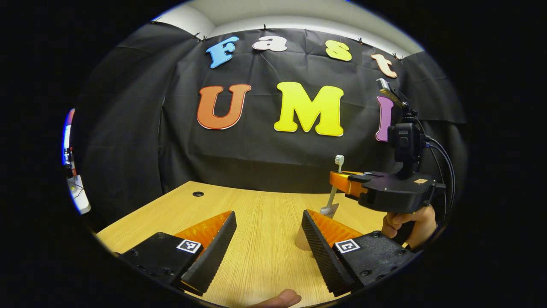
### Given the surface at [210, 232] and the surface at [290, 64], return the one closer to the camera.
the surface at [210, 232]

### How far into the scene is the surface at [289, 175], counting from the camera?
64.2 cm

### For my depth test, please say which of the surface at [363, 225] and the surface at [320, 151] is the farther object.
the surface at [320, 151]

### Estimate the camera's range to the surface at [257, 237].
30.7 cm

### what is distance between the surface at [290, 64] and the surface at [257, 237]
88.6 cm

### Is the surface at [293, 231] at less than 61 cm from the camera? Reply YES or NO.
YES

